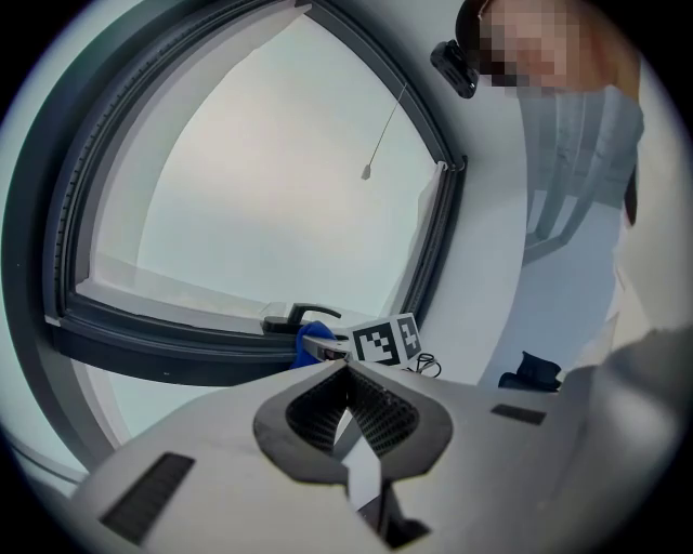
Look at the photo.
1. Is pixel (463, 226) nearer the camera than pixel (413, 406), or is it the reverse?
pixel (413, 406)
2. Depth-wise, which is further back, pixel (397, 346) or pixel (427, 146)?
pixel (427, 146)
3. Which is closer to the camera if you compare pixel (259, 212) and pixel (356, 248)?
pixel (259, 212)
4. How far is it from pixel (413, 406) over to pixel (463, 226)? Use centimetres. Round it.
roughly 67 cm
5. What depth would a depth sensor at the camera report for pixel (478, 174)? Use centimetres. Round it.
roughly 50 cm
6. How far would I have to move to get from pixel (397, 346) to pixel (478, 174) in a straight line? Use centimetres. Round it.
roughly 78 cm
